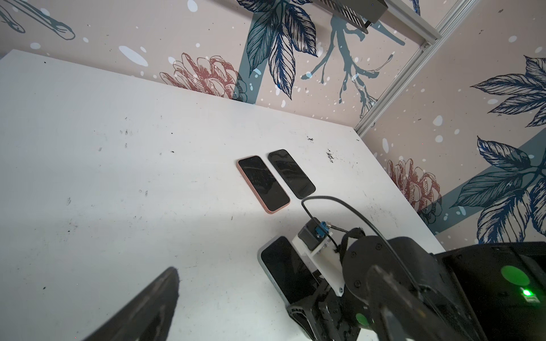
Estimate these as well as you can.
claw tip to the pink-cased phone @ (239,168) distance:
38 cm
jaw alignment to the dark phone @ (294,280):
right 4 cm, then down 24 cm
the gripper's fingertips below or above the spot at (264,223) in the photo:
below
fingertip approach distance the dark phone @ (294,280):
16 cm
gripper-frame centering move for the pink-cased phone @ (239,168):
left 7 cm, then down 12 cm
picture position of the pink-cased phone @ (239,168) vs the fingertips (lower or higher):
higher
